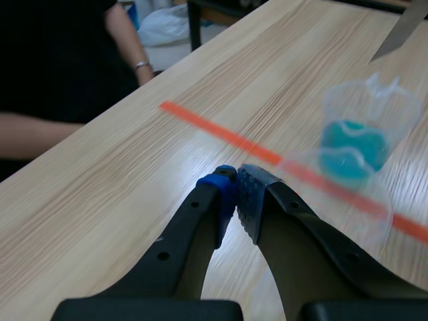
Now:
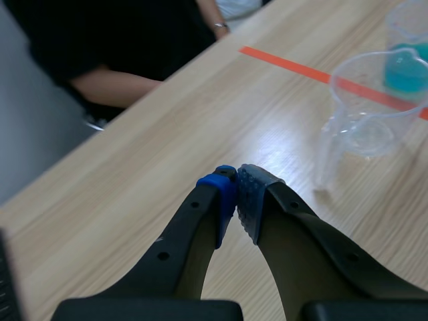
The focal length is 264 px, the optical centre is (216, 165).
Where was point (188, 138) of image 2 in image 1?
[89, 230]
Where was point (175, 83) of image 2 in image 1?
[77, 144]
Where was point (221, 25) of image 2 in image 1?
[143, 63]
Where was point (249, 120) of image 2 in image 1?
[170, 204]
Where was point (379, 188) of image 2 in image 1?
hidden
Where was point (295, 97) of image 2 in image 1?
hidden
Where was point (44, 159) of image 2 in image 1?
out of view
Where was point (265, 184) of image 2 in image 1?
on the gripper
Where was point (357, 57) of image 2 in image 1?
[288, 127]
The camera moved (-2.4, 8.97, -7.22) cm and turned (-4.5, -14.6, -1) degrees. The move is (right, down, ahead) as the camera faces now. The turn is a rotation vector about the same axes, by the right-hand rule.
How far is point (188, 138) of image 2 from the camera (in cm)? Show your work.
Match in image 1: (89, 230)
Lens distortion: small
Corrected for the turn = (89, 230) rotated by (4.5, 14.6, 1) degrees = (165, 202)
Parallax in y = 202 - 138 = 64 px
Pixels from centre = 202 - 165 = 37 px
Depth = (focal length * move down - pixels from centre * move ahead) / parallax = (264 * 8.97 - 37 * (-7.22)) / 64 = (2368.08 - (-267.14)) / 64 = 2635.22 / 64 = 41.2 cm
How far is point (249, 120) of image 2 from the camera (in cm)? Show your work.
Match in image 1: (170, 204)
Lens distortion: small
Corrected for the turn = (170, 204) rotated by (4.5, 14.6, 1) degrees = (237, 182)
Parallax in y = 182 - 120 = 62 px
Pixels from centre = 182 - 165 = 17 px
Depth = (focal length * move down - pixels from centre * move ahead) / parallax = (264 * 8.97 - 17 * (-7.22)) / 62 = (2368.08 - (-122.74)) / 62 = 2490.82 / 62 = 40.2 cm
